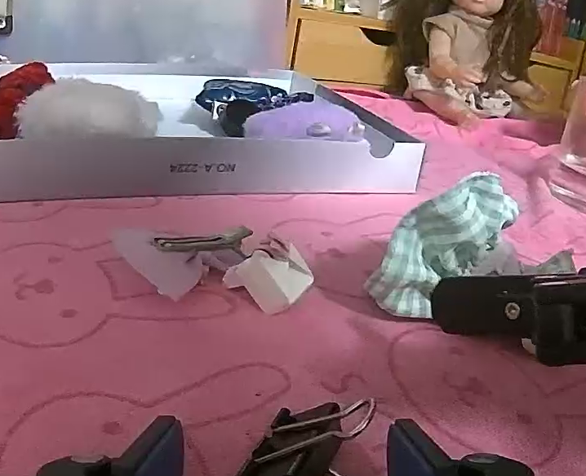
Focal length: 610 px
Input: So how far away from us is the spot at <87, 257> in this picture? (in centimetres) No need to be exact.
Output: 26 centimetres.
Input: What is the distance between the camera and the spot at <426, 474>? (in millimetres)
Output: 101 millimetres.
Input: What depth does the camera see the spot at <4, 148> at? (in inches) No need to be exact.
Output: 11 inches.
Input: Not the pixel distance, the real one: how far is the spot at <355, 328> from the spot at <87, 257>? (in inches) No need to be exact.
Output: 5 inches.
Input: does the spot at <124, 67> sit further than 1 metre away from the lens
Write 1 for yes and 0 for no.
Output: 0
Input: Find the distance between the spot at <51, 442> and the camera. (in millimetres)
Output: 162 millimetres.
